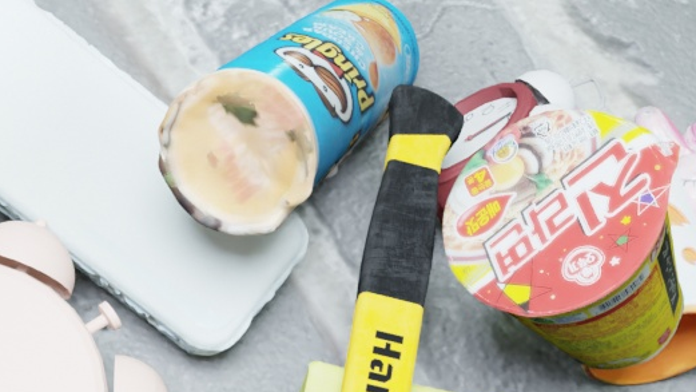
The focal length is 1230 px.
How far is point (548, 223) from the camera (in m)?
0.523
